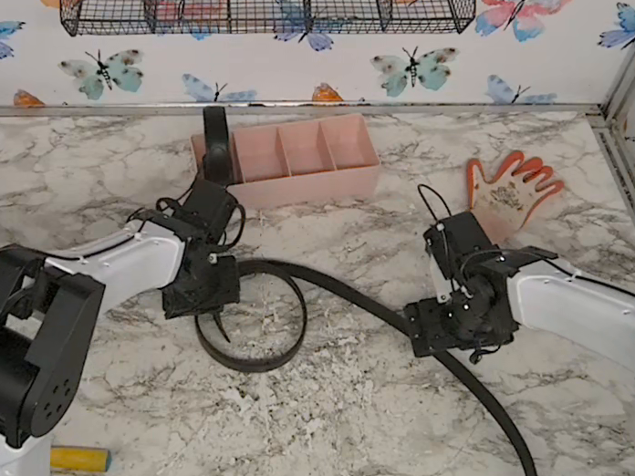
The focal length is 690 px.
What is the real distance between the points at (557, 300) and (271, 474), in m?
0.425
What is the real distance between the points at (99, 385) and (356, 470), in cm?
34.9
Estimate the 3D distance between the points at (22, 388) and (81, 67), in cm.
79.6
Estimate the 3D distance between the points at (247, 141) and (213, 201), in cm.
34.3
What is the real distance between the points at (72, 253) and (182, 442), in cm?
39.0
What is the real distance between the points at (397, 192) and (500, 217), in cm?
16.2
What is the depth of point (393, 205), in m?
1.110
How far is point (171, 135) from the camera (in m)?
1.194
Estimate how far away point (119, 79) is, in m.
1.235
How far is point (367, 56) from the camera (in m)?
1.213
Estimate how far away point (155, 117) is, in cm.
124.5
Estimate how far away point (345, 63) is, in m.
1.225
